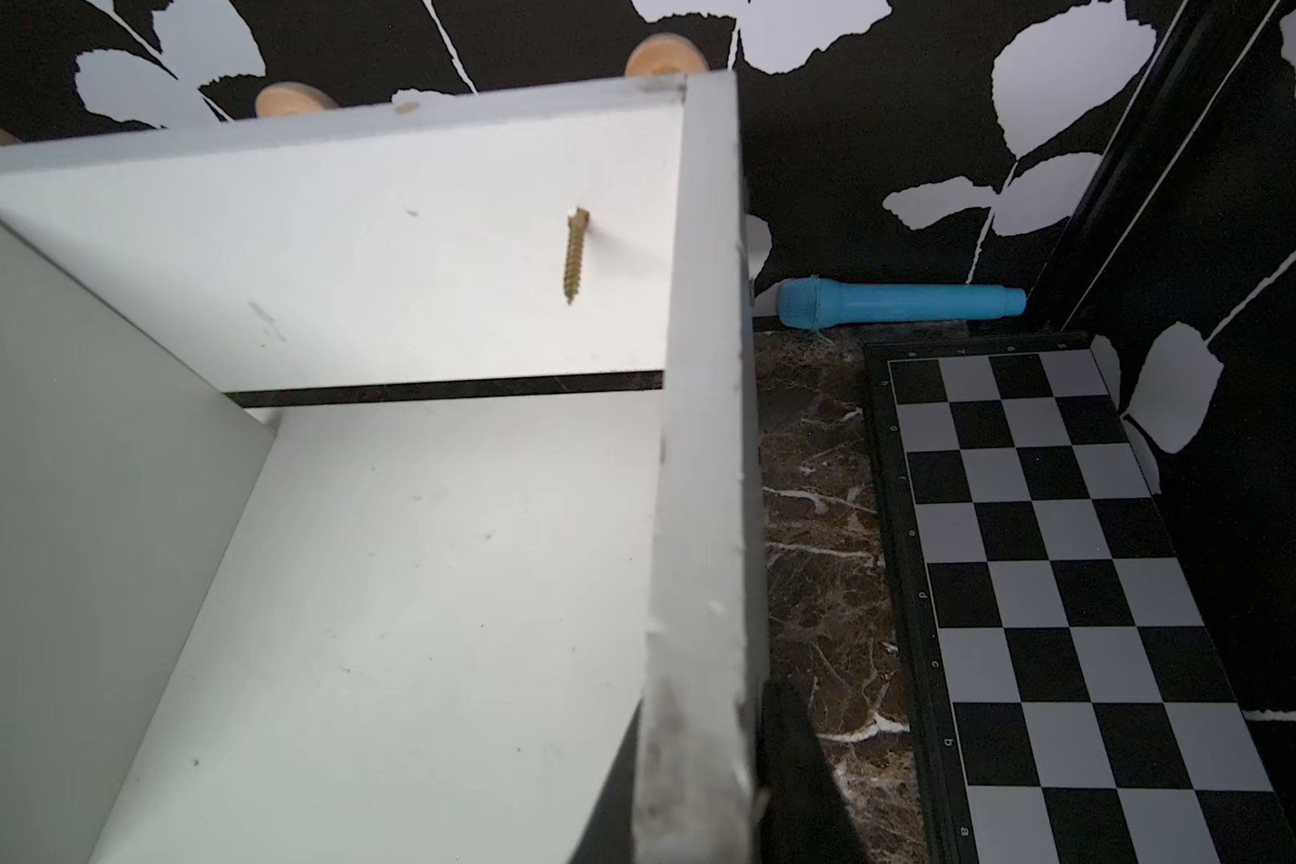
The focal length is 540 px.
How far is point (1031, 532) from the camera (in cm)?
36.8
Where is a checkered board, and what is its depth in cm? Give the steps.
Location: (1056, 568)
Opposite edges: (899, 632), (1189, 588)
Apparent size = √((1189 − 899)² + (632 − 588)²) = 293 px
Actual size ≈ 18.2 cm
Depth = focal length × actual size / apparent size = 540 × 18.2 / 293 = 33.5 cm
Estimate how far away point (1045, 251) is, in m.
0.474
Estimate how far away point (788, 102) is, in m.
0.374
